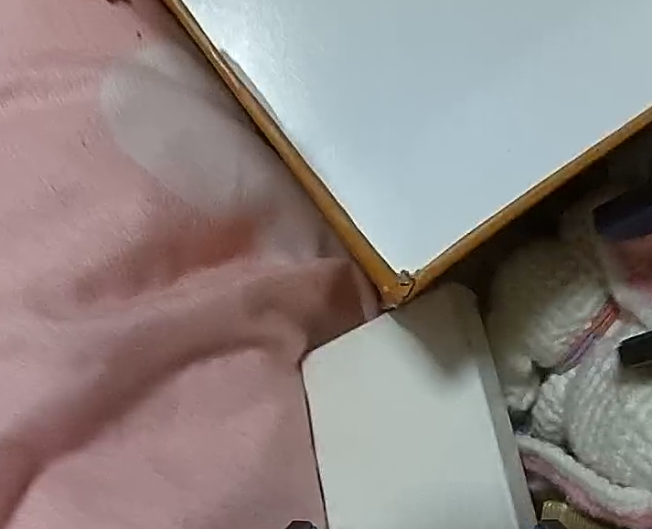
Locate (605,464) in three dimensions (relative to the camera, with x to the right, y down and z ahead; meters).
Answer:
(0.075, 0.053, 0.167)

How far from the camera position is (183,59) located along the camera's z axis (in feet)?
0.679

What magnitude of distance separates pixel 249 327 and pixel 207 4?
0.145 meters

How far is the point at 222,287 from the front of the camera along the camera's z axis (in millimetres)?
182

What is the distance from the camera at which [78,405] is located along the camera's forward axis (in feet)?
0.529

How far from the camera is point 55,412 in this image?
0.520ft

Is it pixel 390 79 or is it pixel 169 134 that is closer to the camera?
pixel 169 134

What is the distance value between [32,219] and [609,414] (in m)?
0.168

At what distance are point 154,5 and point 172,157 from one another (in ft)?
0.222

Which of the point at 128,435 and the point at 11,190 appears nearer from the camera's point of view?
the point at 128,435

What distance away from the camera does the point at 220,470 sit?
0.526 ft

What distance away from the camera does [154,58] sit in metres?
0.204

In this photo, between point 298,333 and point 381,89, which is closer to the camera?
point 298,333

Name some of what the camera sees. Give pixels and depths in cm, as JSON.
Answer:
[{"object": "knitted toy", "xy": [619, 422], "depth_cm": 16.6}]

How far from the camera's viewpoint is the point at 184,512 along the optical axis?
15.2cm

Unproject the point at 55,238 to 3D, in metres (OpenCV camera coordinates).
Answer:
(-0.073, -0.009, 0.174)

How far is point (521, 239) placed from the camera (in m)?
0.212
